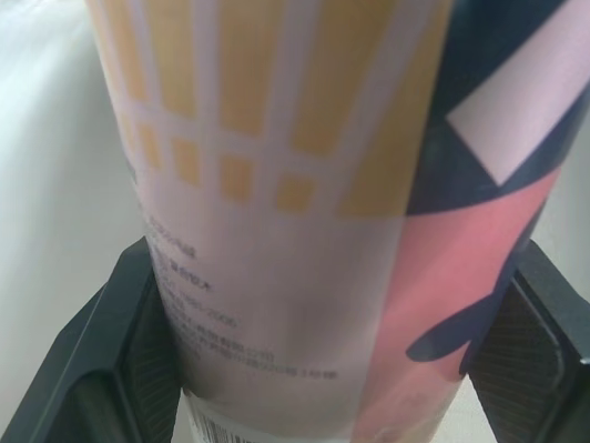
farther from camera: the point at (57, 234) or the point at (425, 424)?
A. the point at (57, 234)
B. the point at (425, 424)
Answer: A
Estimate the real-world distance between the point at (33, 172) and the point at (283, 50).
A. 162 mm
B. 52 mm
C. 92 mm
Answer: A
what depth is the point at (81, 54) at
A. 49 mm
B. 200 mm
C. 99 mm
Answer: B
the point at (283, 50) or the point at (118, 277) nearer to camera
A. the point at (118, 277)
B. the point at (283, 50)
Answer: B
